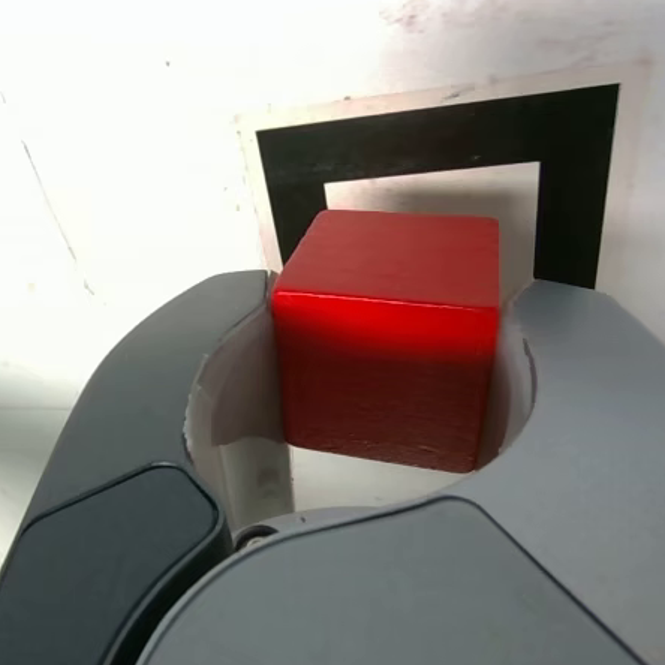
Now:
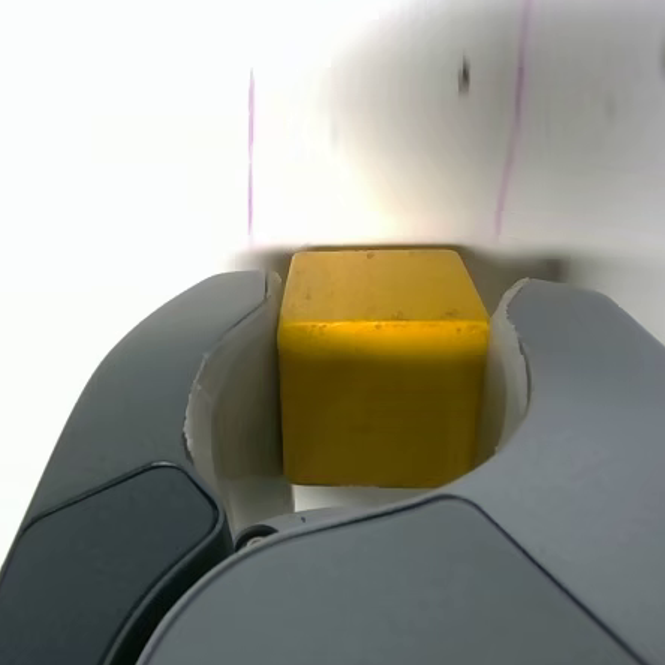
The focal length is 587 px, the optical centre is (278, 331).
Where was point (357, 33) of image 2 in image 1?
out of view
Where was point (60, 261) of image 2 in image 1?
out of view
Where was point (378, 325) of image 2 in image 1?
moved
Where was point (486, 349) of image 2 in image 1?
moved
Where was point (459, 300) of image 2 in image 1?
moved
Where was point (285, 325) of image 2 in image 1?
moved
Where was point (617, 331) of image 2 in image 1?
moved
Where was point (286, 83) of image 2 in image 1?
out of view
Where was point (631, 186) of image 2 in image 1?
out of view
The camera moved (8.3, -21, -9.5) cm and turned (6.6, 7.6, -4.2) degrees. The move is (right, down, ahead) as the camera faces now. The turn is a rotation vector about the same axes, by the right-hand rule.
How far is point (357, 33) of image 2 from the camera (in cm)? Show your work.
In image 1: out of view, so can't triangulate
Depth by eye ≈ 13.0 cm
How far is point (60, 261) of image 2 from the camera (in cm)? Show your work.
In image 1: out of view, so can't triangulate
Depth by eye ≈ 16.6 cm
